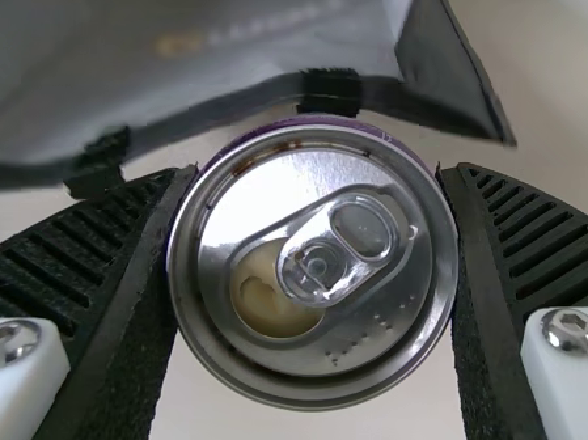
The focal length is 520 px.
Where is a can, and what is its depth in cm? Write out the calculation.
Location: (313, 244)
Opposite edges: (312, 115), (312, 410)
Size in pixels = 410 − 115 = 295 px
Physical size ≈ 5.5 cm
Depth = focal length × physical size / size in pixels = 520 × 5.5 / 295 = 9.7 cm
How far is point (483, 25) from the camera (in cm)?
46.9
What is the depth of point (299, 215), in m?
0.096
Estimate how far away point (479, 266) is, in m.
0.085
